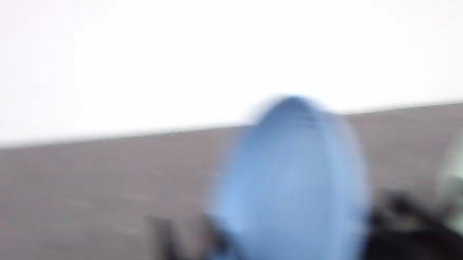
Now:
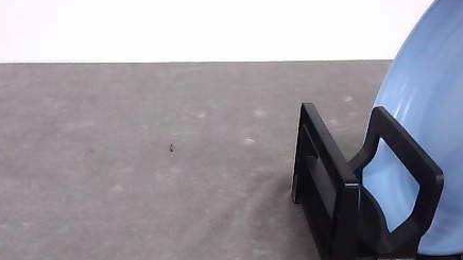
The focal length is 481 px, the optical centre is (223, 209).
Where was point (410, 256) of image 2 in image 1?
out of view
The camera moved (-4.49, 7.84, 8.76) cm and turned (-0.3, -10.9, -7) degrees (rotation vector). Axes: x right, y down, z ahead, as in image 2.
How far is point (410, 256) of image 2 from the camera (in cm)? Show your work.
In image 1: out of view, so can't triangulate
Depth by eye ≈ 28.8 cm
